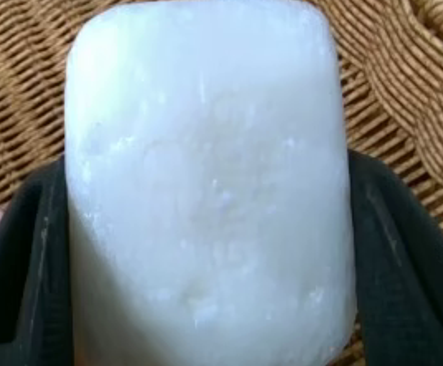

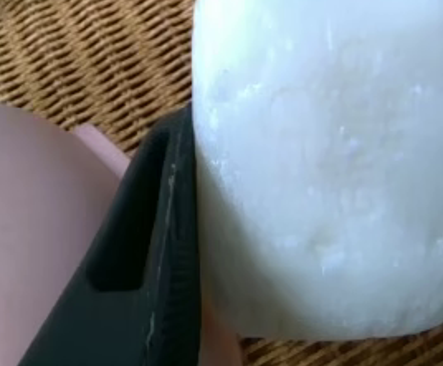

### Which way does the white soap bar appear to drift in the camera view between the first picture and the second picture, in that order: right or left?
right

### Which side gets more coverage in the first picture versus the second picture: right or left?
right

